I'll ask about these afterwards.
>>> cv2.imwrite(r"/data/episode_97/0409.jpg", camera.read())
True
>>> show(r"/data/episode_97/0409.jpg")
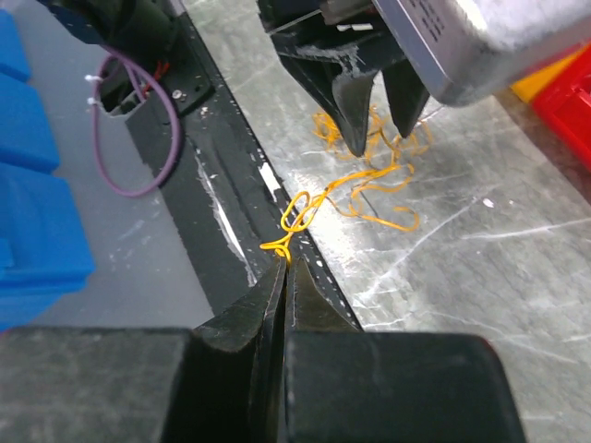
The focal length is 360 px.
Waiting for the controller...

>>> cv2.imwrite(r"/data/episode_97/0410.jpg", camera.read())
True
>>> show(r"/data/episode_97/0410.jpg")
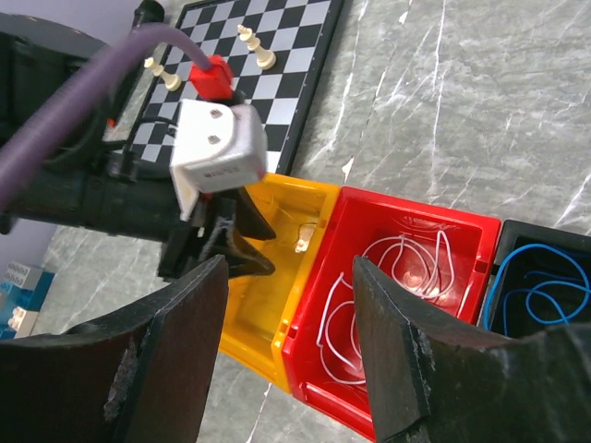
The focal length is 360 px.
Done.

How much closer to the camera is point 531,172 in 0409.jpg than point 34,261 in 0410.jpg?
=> 378 mm
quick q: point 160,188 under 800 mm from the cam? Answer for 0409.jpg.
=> yes
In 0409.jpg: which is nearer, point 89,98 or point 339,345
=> point 339,345
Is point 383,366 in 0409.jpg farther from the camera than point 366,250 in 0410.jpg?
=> no
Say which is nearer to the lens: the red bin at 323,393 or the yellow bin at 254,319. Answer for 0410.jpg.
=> the red bin
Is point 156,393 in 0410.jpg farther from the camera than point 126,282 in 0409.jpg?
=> no
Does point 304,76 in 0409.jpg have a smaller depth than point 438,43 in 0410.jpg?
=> yes
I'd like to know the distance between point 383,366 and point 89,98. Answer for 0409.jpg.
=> 525 mm
